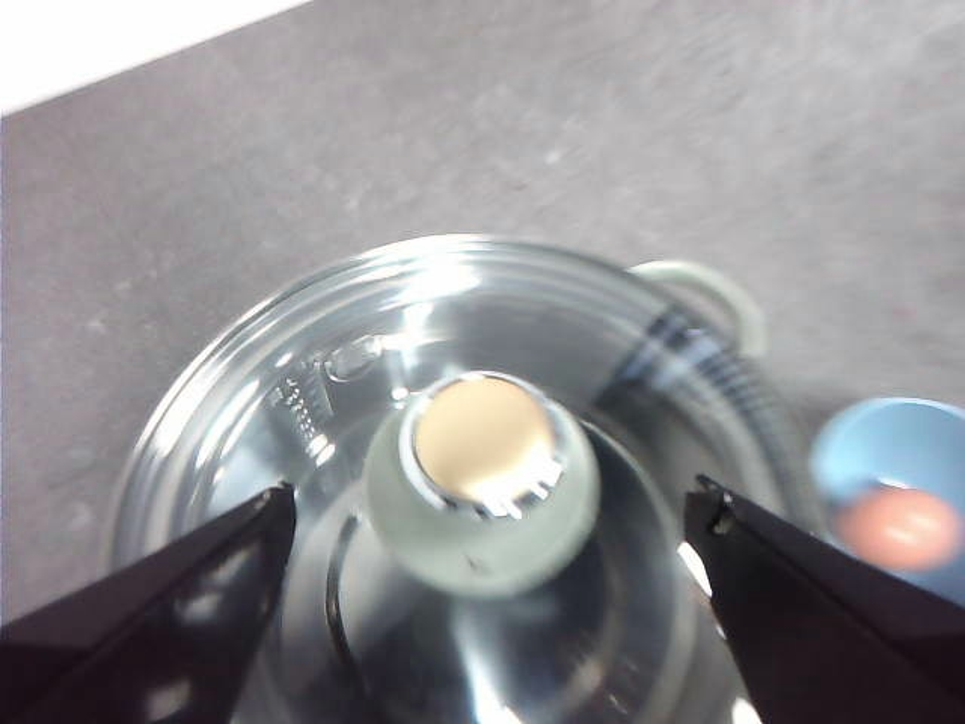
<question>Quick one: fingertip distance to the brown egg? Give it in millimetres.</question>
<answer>around 297mm</answer>
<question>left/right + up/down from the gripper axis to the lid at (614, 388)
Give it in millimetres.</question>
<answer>54mm right and 46mm down</answer>
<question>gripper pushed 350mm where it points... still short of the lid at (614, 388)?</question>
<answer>no</answer>
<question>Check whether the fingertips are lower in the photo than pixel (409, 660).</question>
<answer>no</answer>
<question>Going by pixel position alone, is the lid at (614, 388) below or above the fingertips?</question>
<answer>above</answer>
